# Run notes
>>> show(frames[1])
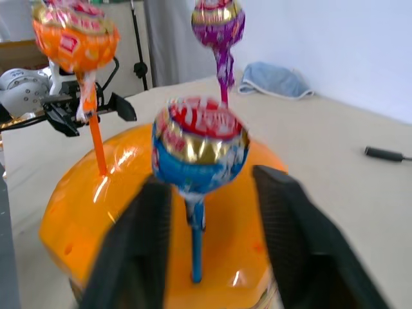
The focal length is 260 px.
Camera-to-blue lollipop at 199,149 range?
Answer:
around 82 mm
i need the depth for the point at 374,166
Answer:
around 435 mm
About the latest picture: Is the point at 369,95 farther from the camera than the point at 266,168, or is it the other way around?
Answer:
the point at 369,95
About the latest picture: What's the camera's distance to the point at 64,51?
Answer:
around 164 mm
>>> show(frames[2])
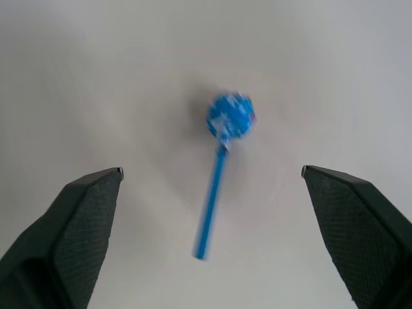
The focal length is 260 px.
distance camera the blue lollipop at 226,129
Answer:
around 131 mm
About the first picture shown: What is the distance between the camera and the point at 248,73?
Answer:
around 799 mm
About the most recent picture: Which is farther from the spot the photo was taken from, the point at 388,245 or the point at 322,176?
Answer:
the point at 322,176
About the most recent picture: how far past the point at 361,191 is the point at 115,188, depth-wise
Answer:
around 27 mm
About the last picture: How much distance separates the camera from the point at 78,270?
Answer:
around 64 mm
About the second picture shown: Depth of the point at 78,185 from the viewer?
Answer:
around 77 mm
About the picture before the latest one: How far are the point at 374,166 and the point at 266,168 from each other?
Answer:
around 441 mm
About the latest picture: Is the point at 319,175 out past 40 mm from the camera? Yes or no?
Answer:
yes
